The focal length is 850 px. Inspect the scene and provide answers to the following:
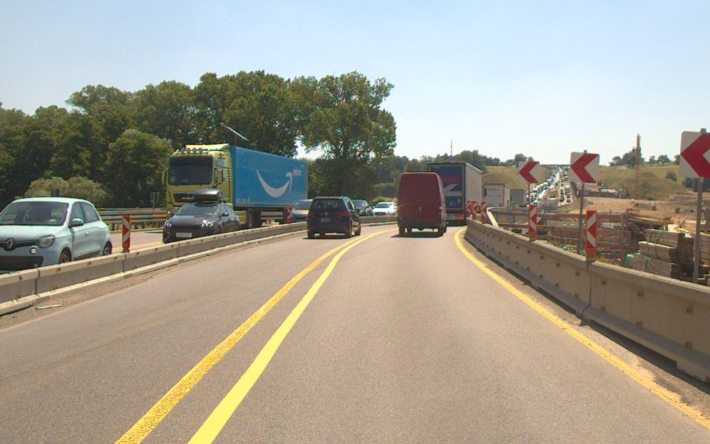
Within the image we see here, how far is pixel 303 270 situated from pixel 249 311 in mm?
7243

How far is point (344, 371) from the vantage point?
8.22 metres

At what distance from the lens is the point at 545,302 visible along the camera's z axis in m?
14.1

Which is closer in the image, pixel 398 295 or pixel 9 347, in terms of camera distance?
pixel 9 347

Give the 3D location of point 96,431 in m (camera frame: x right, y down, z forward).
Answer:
(-1.79, 1.38, 5.95)

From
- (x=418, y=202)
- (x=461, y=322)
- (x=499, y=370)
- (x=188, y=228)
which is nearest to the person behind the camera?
(x=499, y=370)

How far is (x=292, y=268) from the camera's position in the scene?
795 inches

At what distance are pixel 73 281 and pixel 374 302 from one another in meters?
4.94

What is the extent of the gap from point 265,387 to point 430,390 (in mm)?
1436

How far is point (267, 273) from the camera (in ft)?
61.4

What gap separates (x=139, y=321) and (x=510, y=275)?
935 centimetres

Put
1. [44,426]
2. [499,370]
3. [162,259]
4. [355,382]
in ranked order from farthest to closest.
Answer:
[162,259] > [499,370] > [355,382] > [44,426]

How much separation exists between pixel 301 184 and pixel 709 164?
4537cm

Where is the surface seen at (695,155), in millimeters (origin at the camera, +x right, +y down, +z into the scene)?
(3887, -725, 9643)

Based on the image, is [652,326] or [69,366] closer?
[69,366]

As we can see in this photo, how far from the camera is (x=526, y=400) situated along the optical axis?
7.10 meters

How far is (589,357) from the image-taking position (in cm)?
921

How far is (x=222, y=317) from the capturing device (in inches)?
463

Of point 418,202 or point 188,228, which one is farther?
point 418,202

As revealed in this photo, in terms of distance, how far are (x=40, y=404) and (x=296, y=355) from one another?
9.57 ft

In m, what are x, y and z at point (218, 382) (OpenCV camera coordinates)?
(-1.20, 1.35, 7.55)

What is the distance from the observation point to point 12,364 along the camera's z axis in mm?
8160

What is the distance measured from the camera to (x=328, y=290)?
50.3ft
